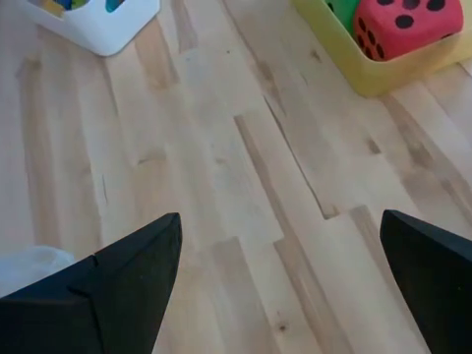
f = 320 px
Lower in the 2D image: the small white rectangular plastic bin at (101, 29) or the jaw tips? The jaw tips
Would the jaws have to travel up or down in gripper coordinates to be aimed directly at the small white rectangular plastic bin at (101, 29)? Up
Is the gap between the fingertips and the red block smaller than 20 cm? No
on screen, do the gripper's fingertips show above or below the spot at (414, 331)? Above
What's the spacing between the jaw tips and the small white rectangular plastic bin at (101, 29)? ~41.5 cm
